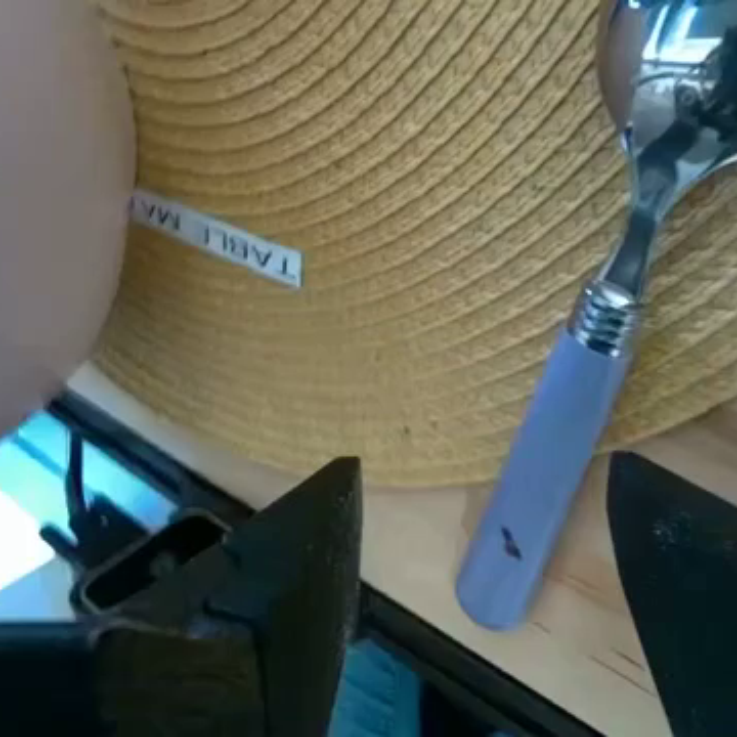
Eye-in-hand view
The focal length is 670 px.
Q1. Lateral offset, tool tip to the small metal spoon in inches?
A1. right by 1.1

